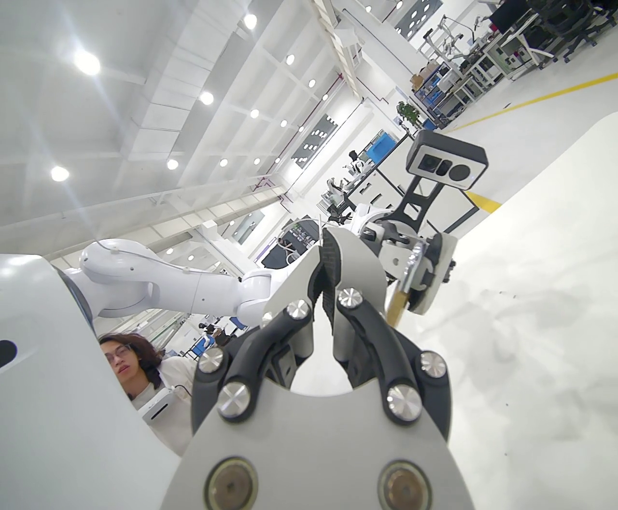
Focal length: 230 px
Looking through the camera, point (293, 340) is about 8 cm away.
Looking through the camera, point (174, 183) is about 417 cm away.
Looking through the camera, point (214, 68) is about 307 cm away.
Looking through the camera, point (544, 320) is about 24 cm away.
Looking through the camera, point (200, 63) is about 277 cm away.
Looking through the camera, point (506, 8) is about 288 cm away.
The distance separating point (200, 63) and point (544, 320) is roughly 390 cm.
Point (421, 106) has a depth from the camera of 498 cm.
